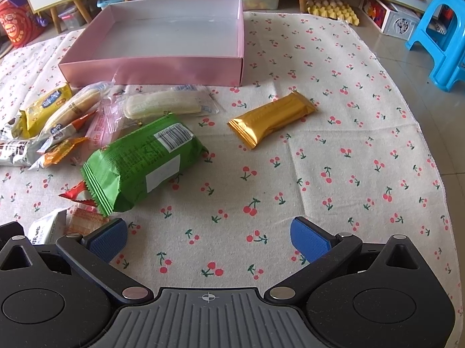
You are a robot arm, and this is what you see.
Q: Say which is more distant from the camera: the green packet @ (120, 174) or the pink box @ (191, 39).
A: The pink box
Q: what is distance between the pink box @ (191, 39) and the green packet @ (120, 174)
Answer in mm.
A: 277 millimeters
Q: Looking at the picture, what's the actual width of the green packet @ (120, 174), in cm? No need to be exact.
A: 5 centimeters
